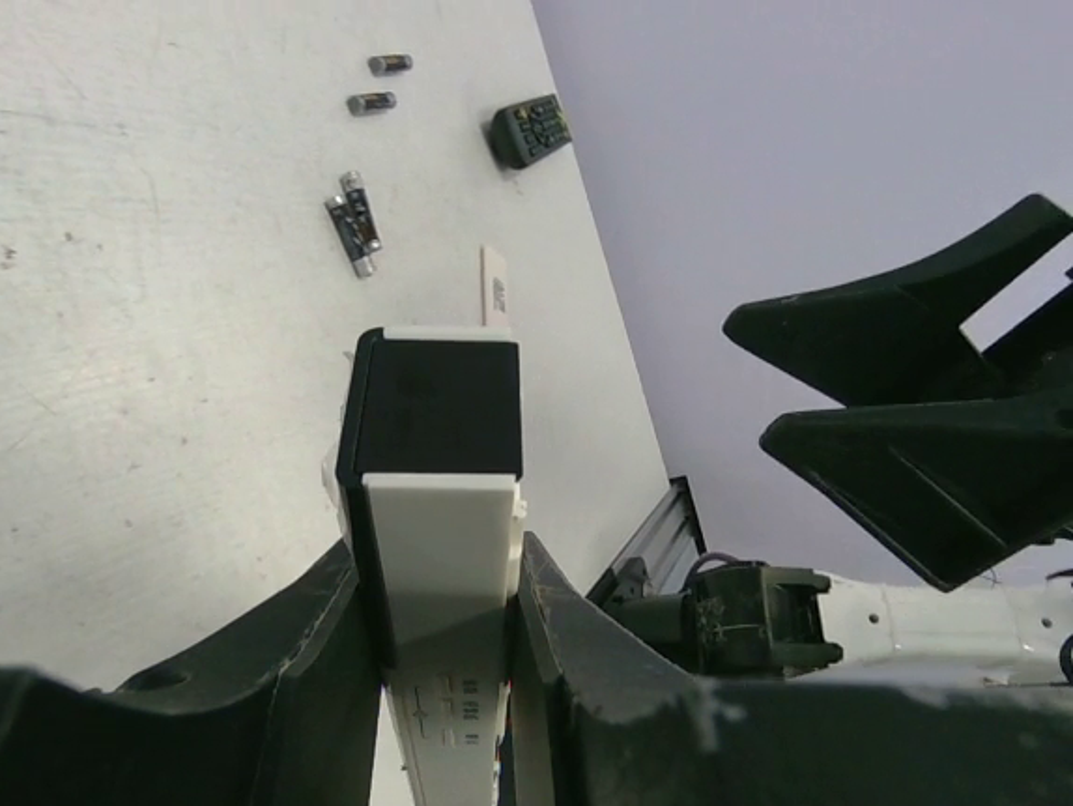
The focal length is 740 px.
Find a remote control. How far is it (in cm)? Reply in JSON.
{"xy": [531, 129], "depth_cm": 59.0}
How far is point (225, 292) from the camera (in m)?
0.305
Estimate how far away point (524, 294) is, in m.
0.566
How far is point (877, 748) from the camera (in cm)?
3.2
